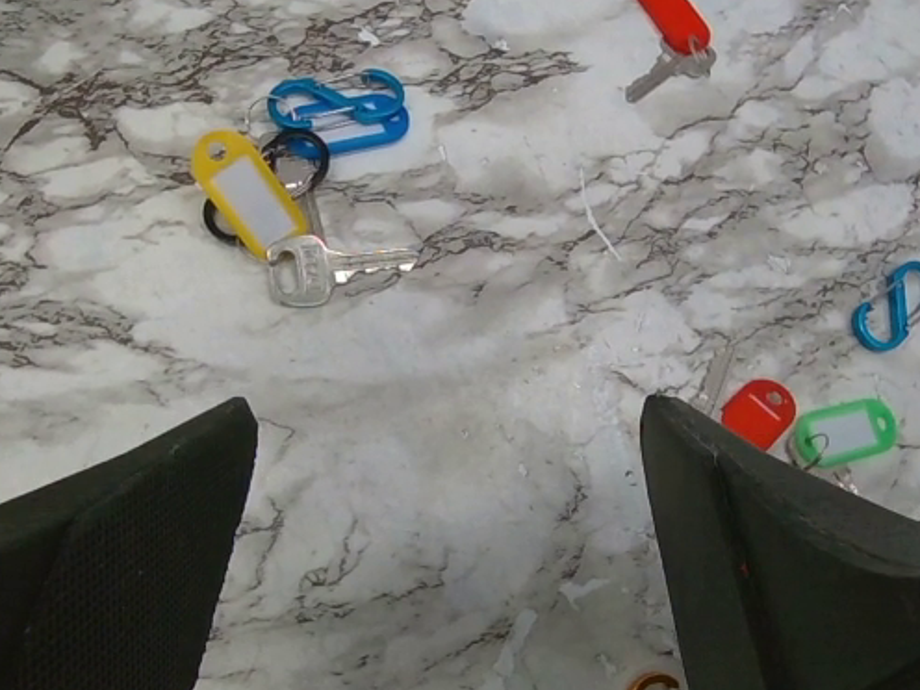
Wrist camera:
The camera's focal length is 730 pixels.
Suppose the blue clip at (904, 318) and a cup placed at the exact middle of the image trade positions. Which way does the blue clip travel, left or right? Format: JSON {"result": "left"}
Gripper yanks the blue clip sideways, camera view: which way does it go, right or left? Format: JSON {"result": "left"}
